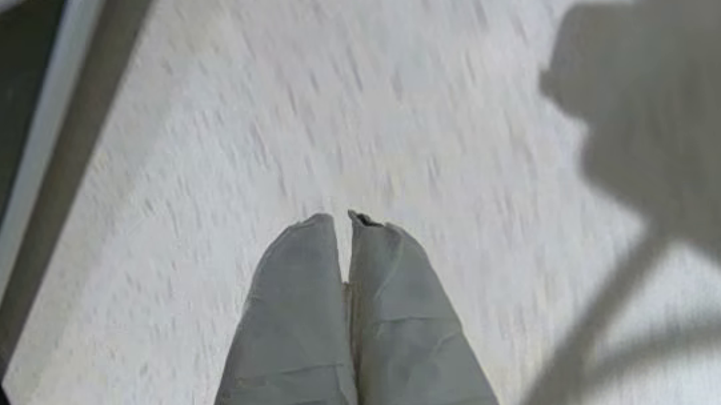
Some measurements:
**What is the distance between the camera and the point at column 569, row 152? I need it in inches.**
7.5 inches

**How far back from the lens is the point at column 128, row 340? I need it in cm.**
34.3 centimetres

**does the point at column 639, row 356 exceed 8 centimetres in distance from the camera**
Yes

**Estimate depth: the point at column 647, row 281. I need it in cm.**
18.4 centimetres

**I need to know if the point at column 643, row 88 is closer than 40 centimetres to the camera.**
Yes

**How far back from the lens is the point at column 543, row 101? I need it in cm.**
19.3 centimetres

